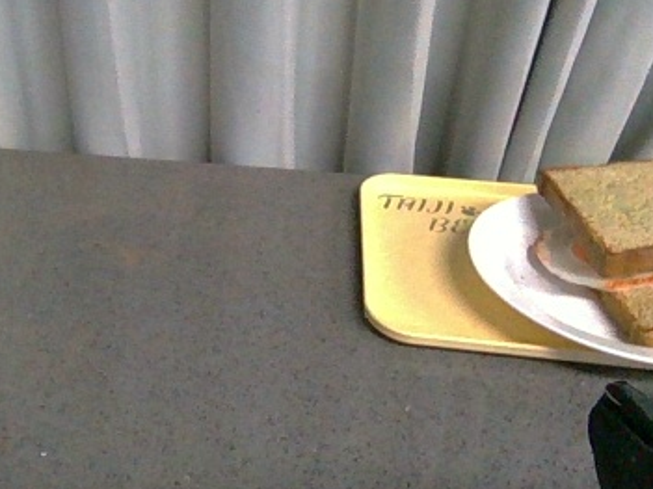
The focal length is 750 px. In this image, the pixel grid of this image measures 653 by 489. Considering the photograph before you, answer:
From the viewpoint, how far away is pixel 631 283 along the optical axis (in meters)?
0.522

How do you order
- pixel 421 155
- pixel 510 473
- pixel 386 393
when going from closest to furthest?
1. pixel 510 473
2. pixel 386 393
3. pixel 421 155

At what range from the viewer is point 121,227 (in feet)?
1.953

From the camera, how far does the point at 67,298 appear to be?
1.658ft

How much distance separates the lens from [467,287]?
1.813 feet

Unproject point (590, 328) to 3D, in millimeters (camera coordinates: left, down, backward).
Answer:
(-172, 55, -517)

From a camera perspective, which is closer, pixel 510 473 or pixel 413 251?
pixel 510 473

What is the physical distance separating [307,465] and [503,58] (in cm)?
39.7

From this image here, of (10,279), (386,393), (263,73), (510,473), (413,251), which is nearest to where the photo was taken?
(510,473)

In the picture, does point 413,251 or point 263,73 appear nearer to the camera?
point 413,251

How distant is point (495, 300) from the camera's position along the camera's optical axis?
21.32 inches

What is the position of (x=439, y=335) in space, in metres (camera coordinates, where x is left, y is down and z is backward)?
(-0.072, 0.059, -0.499)

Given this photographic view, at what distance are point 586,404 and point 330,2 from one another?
383 mm

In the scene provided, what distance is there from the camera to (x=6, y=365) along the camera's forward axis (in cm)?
44.2

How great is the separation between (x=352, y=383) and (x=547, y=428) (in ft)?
0.367

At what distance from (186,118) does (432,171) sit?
24.4 cm

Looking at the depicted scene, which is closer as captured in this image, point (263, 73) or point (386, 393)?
point (386, 393)

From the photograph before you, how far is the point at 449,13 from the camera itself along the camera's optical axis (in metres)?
0.649

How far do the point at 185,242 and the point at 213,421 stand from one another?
7.82 inches

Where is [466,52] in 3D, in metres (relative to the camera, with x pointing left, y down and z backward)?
(-0.121, -0.169, -0.676)

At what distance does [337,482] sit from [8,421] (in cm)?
18.8

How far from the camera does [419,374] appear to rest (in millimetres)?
470

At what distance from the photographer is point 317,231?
2.005 feet
